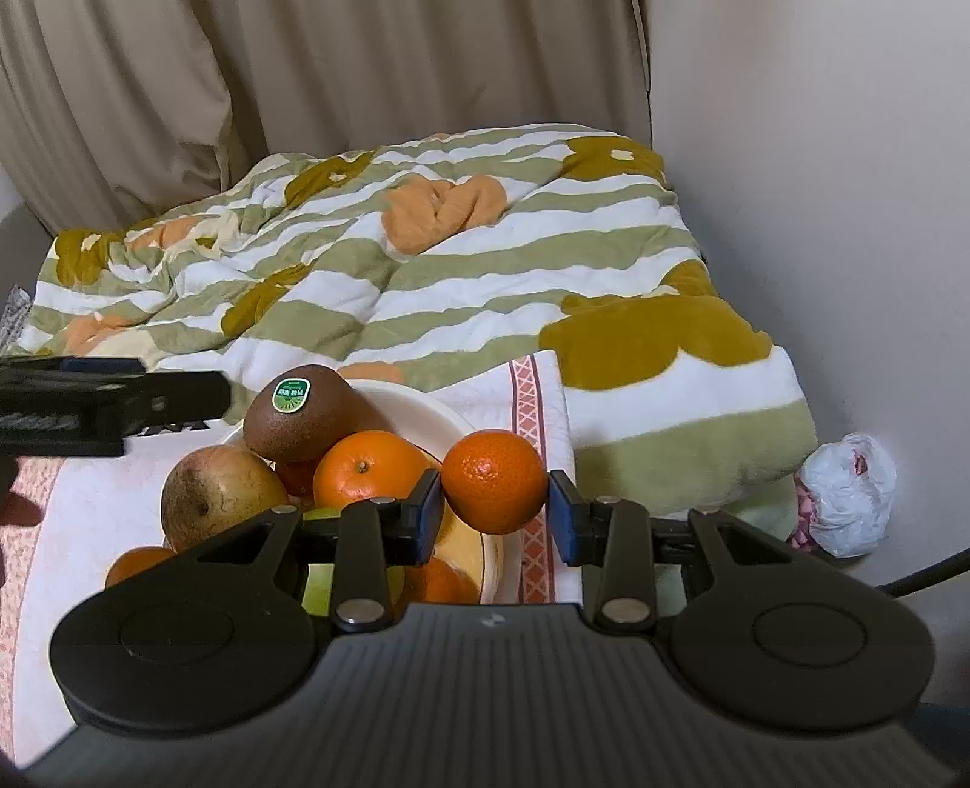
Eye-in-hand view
**Question:** For the mandarin at (493,474), is its width over 7.1 centimetres? (yes/no)
**Answer:** No

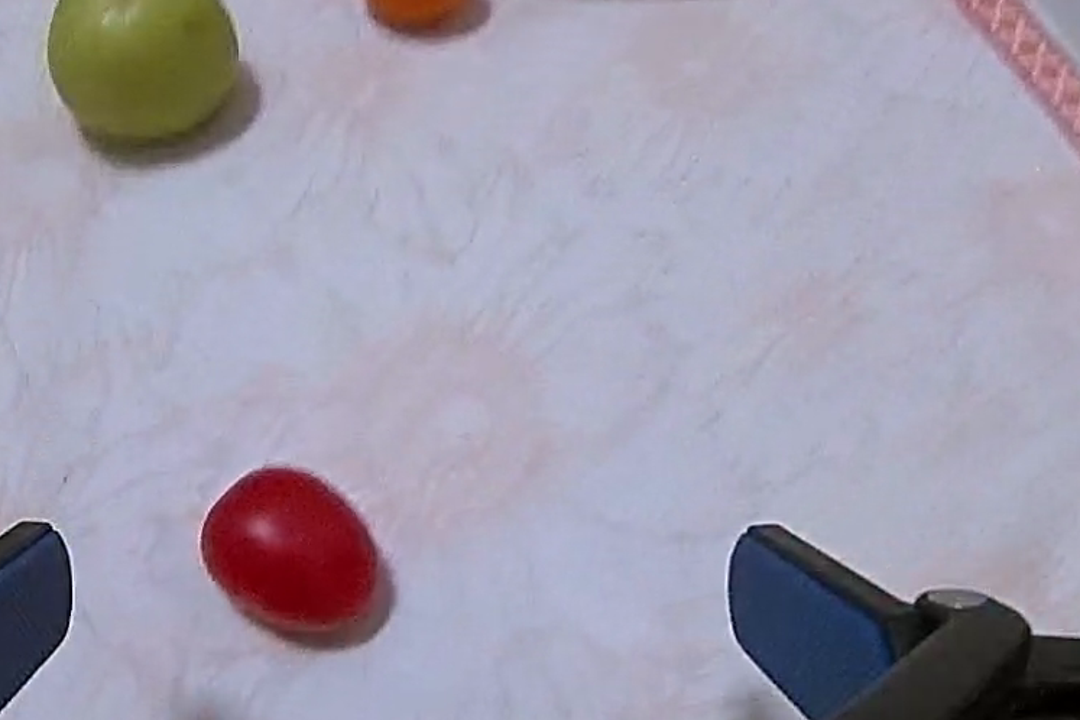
**Question:** For the untouched red tomato at (285,548), is its width over 2 centimetres? (yes/no)
**Answer:** Yes

